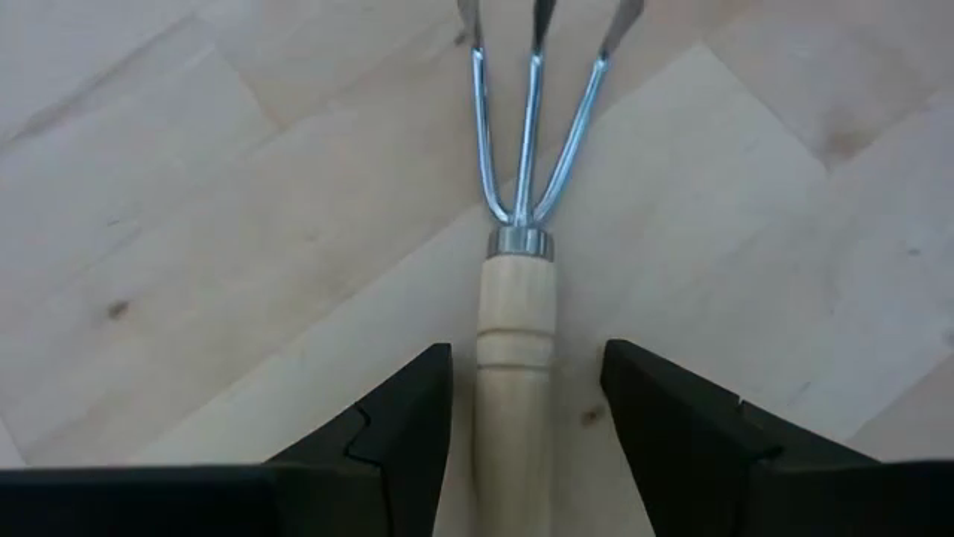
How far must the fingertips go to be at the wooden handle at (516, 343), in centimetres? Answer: approximately 1.4cm
